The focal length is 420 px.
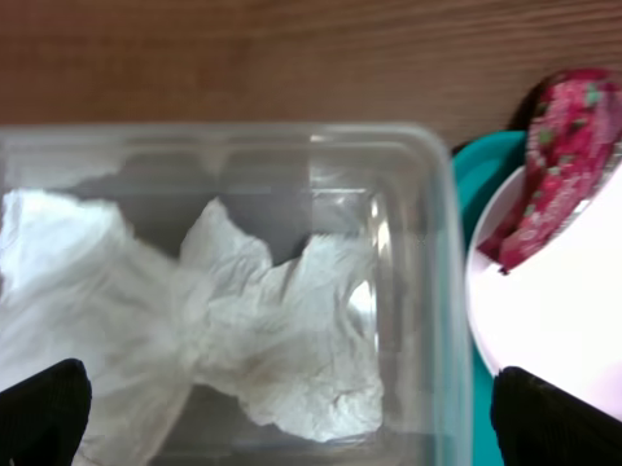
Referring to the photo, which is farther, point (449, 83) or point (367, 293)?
point (449, 83)

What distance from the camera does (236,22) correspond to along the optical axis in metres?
0.27

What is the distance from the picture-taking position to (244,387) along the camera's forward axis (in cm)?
24.7

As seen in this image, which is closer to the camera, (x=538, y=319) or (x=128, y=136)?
(x=128, y=136)

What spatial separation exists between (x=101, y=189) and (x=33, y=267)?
6.2cm

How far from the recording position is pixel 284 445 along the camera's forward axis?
26.0 centimetres

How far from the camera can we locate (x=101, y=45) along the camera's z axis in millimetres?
270

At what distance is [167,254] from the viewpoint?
250 millimetres

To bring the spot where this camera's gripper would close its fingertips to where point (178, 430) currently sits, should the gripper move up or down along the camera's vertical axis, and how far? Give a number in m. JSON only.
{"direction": "down", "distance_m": 0.082}

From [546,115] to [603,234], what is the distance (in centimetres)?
8.6

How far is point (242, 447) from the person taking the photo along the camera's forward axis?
0.849 ft

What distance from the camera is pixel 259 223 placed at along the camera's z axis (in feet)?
0.85

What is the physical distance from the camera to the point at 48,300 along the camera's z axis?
9.46 inches

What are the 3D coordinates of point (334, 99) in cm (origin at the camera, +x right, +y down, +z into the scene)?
(1.5, -8.7, 27.5)

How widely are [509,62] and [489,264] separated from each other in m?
0.14

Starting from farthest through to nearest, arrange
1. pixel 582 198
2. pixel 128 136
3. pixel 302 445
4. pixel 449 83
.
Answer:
pixel 449 83 > pixel 302 445 > pixel 582 198 > pixel 128 136

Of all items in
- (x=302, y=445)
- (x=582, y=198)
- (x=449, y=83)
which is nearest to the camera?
(x=582, y=198)

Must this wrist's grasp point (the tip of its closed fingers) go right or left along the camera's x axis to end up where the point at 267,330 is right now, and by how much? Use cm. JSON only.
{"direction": "left", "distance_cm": 2.1}

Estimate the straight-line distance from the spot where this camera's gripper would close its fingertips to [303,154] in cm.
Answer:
10.0

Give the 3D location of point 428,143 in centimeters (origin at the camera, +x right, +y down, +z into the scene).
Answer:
(4.7, -3.6, 17.0)

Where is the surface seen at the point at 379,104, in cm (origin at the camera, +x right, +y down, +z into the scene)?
(4.4, -8.4, 27.7)

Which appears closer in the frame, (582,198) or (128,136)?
(128,136)

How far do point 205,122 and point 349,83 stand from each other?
97 millimetres

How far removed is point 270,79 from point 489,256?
6.91 inches

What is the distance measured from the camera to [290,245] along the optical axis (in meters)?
0.26

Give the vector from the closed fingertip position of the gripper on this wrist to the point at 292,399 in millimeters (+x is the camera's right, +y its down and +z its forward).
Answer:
(-6, 65, 155)

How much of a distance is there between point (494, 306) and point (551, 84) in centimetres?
14.2
